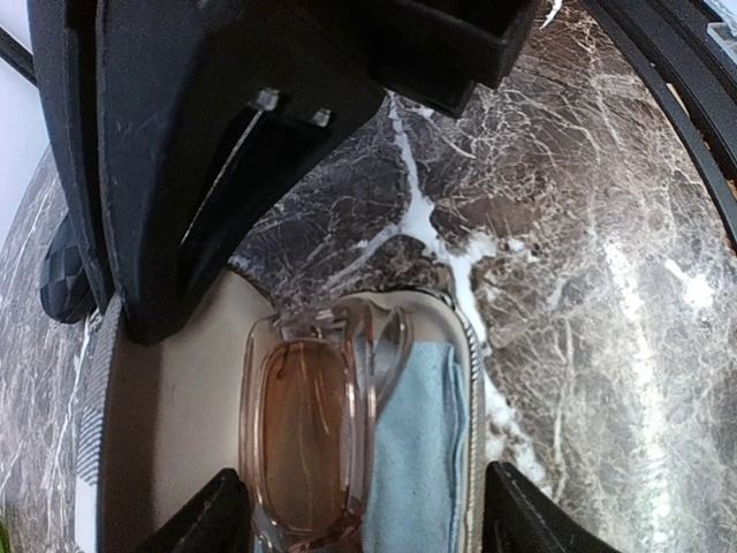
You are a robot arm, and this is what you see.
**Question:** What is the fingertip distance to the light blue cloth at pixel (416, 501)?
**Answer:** About 1.3 cm

